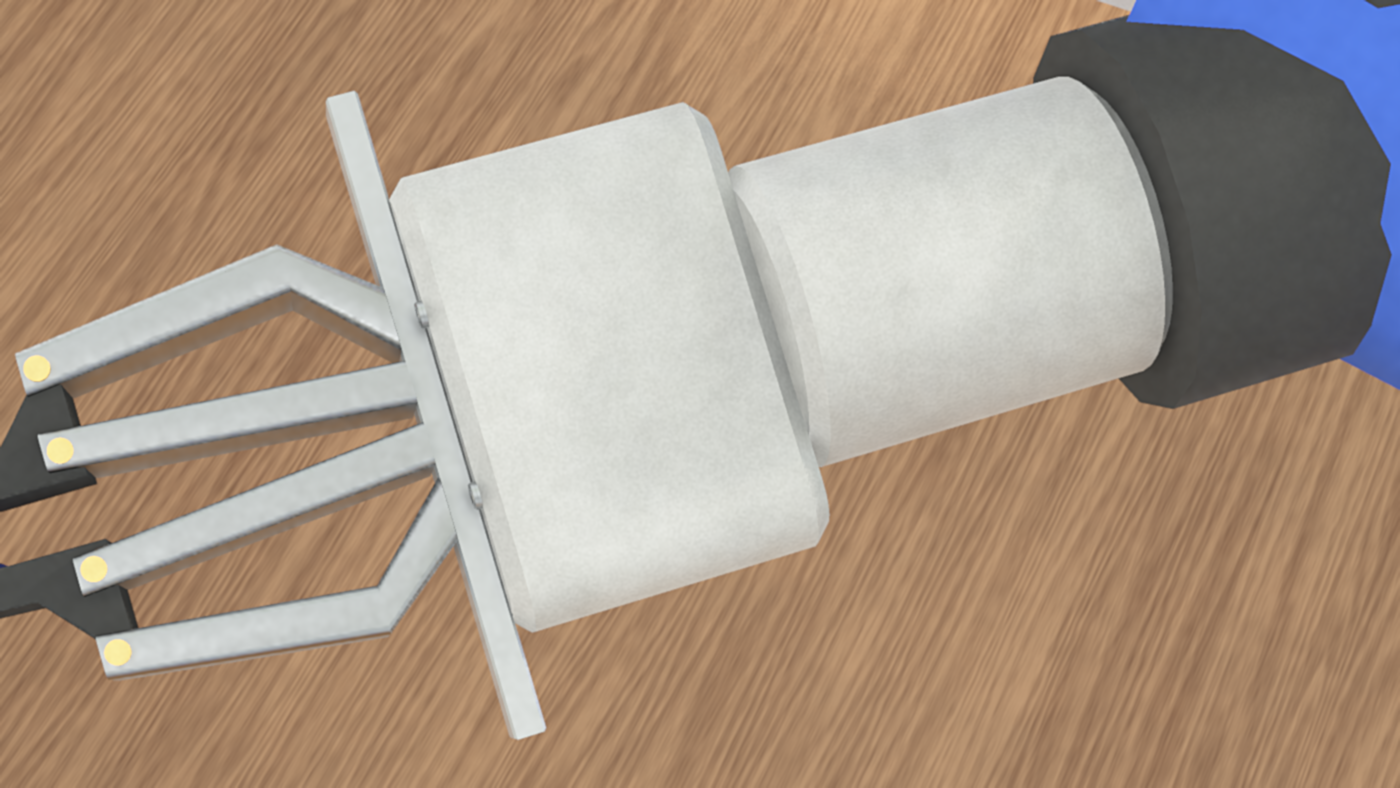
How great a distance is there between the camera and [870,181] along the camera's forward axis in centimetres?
44.9

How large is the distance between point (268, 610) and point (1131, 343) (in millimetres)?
164

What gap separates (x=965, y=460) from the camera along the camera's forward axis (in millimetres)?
1390

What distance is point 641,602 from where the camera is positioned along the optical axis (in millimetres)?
1347

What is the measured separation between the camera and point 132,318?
438 millimetres

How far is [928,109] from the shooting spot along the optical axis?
1.528 metres

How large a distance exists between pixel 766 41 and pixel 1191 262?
113.2 centimetres

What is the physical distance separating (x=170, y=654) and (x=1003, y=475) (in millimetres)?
987

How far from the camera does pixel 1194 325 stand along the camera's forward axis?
1.489 ft

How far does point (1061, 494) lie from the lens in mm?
1377

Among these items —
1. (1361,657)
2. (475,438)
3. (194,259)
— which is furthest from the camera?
(194,259)

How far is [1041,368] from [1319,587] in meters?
0.931

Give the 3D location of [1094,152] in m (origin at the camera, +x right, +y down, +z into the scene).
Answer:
(0.072, -0.044, 0.452)

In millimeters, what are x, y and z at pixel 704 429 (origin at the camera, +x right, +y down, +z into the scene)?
(1, 6, 449)

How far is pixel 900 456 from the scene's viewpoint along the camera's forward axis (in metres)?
1.393

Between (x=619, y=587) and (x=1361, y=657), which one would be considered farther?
(x=1361, y=657)

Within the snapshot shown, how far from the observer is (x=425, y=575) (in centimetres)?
44.1

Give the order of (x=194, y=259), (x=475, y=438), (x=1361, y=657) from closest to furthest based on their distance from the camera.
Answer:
(x=475, y=438) → (x=1361, y=657) → (x=194, y=259)

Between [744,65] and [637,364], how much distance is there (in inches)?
44.13

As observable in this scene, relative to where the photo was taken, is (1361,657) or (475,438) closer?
(475,438)

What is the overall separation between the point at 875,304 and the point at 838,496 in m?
0.942

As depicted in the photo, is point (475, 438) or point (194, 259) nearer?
point (475, 438)

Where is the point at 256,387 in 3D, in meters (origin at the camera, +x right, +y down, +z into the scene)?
(-0.255, -0.004, 1.429)
